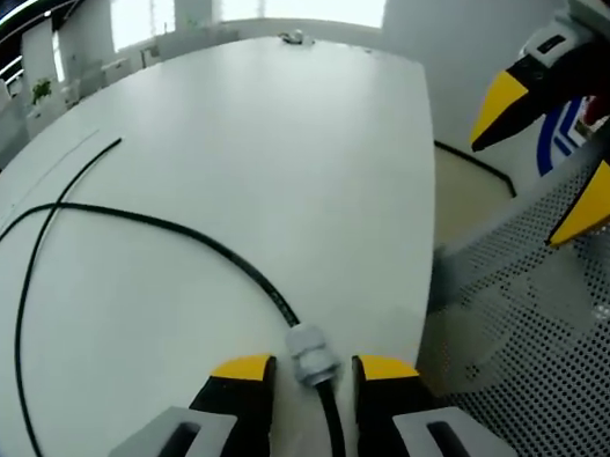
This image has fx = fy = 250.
Of the table at (286, 140) and the surface at (405, 265), the shallower in depth is the surface at (405, 265).
Measured in 3D, the distance from the table at (286, 140) to the surface at (408, 332) is twenty-three centimetres.
In this image, the depth of the surface at (283, 82) is roughly forty-four centimetres.
Depth comparison of the surface at (348, 294) and the surface at (257, 348): the farther is the surface at (348, 294).
From the viewpoint of this photo, the surface at (408, 332) is thirteen centimetres away.
The Euclidean distance from the surface at (348, 294) to the surface at (257, 348) measures six centimetres.
distance from the surface at (120, 376) to the surface at (446, 387) is roughly twenty centimetres
In this image, the depth of the surface at (120, 376) is roughly ten centimetres.
